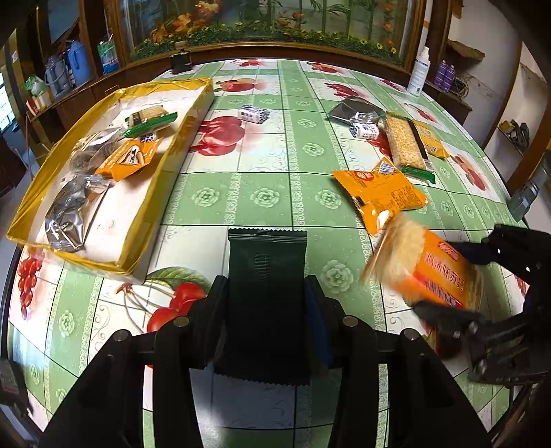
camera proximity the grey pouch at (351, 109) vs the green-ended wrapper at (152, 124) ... The green-ended wrapper.
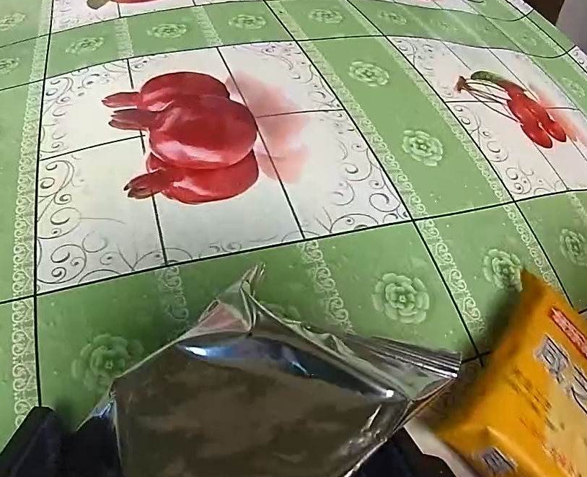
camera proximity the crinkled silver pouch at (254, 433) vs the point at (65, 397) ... The crinkled silver pouch at (254, 433).
